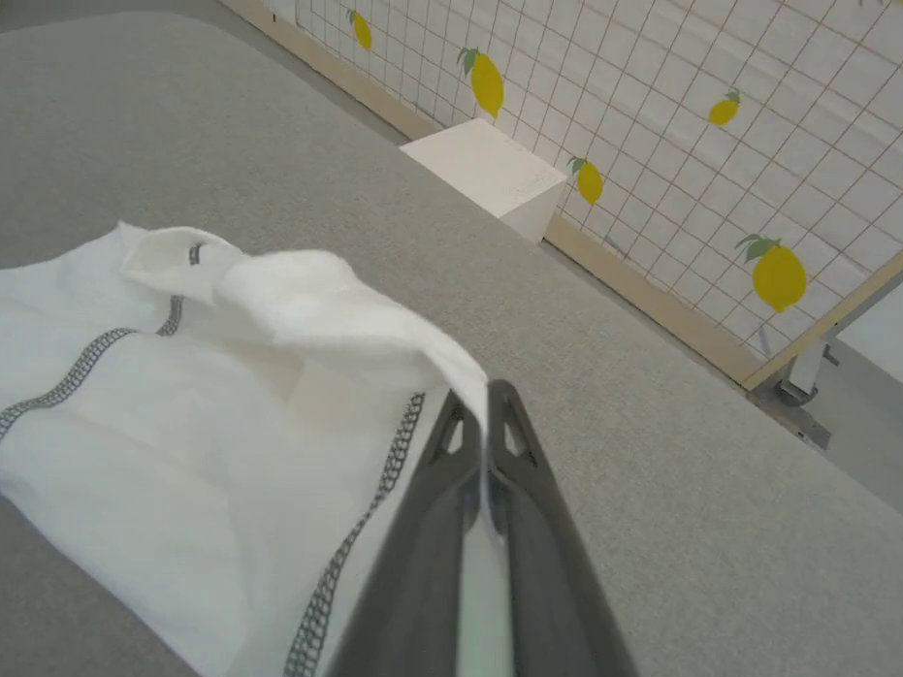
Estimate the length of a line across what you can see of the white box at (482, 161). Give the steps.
Physical span ≈ 24.6 cm
Edges: (440, 132), (553, 212)
Apparent span = √((553 − 440)² + (212 − 132)²) = 138 px
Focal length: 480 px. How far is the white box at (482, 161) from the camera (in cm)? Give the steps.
Distance = focal length × physical span / apparent span = 480 × 24.6 / 138 = 85.6 cm
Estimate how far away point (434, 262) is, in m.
0.332
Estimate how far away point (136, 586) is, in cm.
17.9
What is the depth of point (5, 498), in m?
0.193
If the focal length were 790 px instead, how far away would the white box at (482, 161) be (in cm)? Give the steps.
Distance = focal length × physical span / apparent span = 790 × 24.6 / 138 = 140.8 cm
